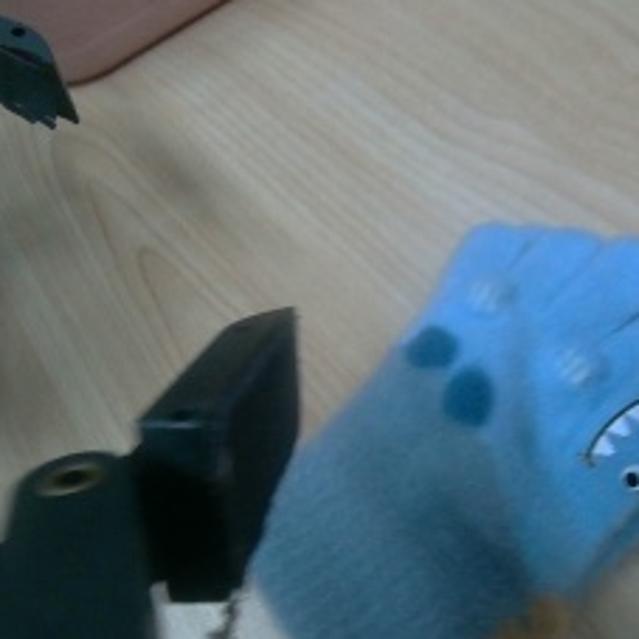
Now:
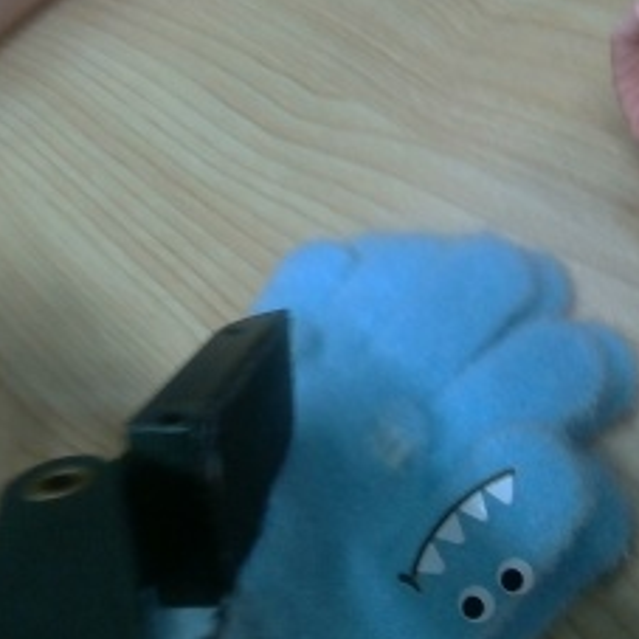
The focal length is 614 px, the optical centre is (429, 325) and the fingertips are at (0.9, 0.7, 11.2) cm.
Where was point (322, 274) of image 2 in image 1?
[502, 248]
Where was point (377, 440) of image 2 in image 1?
[564, 365]
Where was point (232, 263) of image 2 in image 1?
[407, 232]
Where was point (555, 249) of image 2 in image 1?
out of view
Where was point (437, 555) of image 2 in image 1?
[608, 443]
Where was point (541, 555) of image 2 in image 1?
out of view
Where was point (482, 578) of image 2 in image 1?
out of view
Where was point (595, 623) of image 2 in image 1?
out of view
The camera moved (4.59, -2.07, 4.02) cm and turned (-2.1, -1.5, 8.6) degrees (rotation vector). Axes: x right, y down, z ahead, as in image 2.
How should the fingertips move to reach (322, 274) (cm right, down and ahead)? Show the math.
Same point in image 1: (502, 248)
Lens distortion: small
With the camera's turn undone = (502, 248) rotated by (2.1, 1.5, -8.6) degrees = (505, 213)
Shift in x = 505 - 322 = 183 px
Pixels from centre = 505 - 429 = 76 px
Depth = (focal length × move right - pixels from centre × move ahead) / shift = (614 × 4.59 - 76 × 4.02) / 183 = (2818.26 - 305.52) / 183 = 2512.74 / 183 = 13.7 cm
Right of the camera = (x - centre x) × depth / focal length = (322 - 429) × 13.7 / 614 = -2.4 cm
Down from the camera = (y - centre y) × depth / focal length = (274 - 325) × 13.7 / 614 = -1.1 cm
Offset = (right, down, depth) - fingertips = (-2.4, -1.1, 13.7) - (0.9, 0.7, 11.2) = (-3.3, -1.8, 2.5) cm
Between the fingers? no
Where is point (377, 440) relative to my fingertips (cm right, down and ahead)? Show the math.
Same point in image 1: (564, 365)
Lens distortion: small
With the camera's turn undone = (564, 365) rotated by (2.1, 1.5, -8.6) degrees = (584, 321)
Shift in x = 584 - 377 = 207 px
Pixels from centre = 584 - 429 = 155 px
Depth = (focal length × move right - pixels from centre × move ahead) / shift = (614 × 4.59 - 155 × 4.02) / 207 = (2818.26 - 623.1) / 207 = 2195.16 / 207 = 10.6 cm
Right of the camera = (x - centre x) × depth / focal length = (377 - 429) × 10.6 / 614 = -0.9 cm
Down from the camera = (y - centre y) × depth / focal length = (440 - 325) × 10.6 / 614 = 2.0 cm
Offset = (right, down, depth) - fingertips = (-0.9, 2.0, 10.6) - (0.9, 0.7, 11.2) = (-1.8, 1.3, -0.6) cm
Between the fingers? maybe
